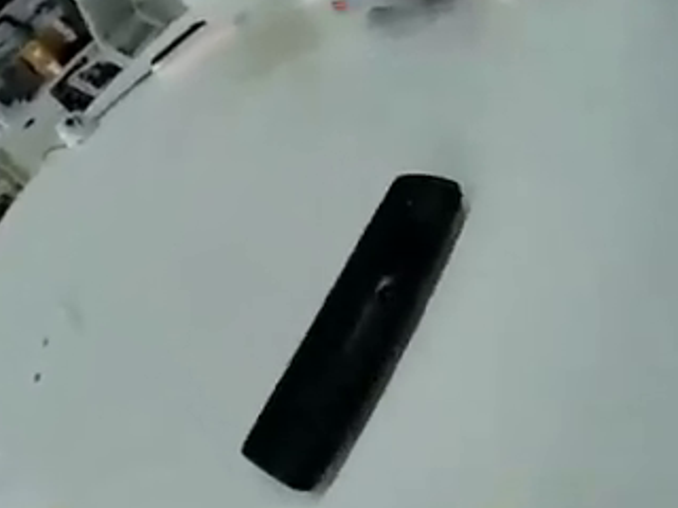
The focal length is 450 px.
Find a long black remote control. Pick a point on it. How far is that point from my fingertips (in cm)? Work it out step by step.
Where the fingertips would meet: at (272, 472), depth ≈ 12.4 cm
Long black remote control: at (357, 329), depth ≈ 18.6 cm
Ahead = object depth − fingertip depth = 18.6 − 12.4 = 6.2 cm
Right of the fingertips ≈ 3.4 cm
Down from the fingertips ≈ -3.8 cm
Distance = √(ahead² + right² + down²) = √(6.2² + 3.4² + (-3.8)²) = 8.0 cm
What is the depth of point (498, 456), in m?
0.136
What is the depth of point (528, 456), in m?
0.130
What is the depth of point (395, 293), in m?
0.185
